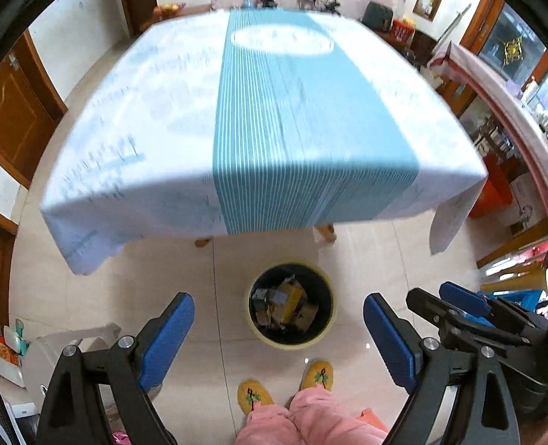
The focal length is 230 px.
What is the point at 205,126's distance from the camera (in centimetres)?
22.4

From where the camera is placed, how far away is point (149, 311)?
72.0cm

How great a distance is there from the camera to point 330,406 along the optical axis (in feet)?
1.530

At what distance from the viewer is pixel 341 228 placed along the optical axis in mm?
897

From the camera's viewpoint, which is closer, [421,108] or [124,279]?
[421,108]

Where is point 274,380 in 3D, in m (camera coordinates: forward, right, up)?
(0.657, -0.001, -0.553)

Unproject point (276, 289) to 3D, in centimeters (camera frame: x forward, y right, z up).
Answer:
(69.7, 0.7, -21.0)

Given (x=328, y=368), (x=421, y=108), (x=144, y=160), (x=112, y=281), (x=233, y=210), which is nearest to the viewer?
(x=144, y=160)

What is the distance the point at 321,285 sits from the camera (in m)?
0.597

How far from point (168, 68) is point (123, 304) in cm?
83.9

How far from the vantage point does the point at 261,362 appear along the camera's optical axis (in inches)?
26.88

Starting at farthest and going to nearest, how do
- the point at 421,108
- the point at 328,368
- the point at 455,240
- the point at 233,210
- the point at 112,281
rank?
the point at 455,240 > the point at 112,281 > the point at 328,368 > the point at 421,108 > the point at 233,210

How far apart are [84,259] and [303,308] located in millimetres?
552

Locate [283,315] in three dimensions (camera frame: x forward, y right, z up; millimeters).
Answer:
(635, 27, -275)

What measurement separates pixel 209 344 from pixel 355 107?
2.622 feet

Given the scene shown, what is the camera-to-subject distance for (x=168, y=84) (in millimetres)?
261

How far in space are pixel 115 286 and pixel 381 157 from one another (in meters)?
0.985

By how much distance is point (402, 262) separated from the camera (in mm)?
854

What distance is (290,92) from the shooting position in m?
0.256

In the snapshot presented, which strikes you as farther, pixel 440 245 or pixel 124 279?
pixel 124 279

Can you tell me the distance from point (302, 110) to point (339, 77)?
0.401 ft

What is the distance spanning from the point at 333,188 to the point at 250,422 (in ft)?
2.194

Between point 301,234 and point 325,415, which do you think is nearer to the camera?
point 325,415
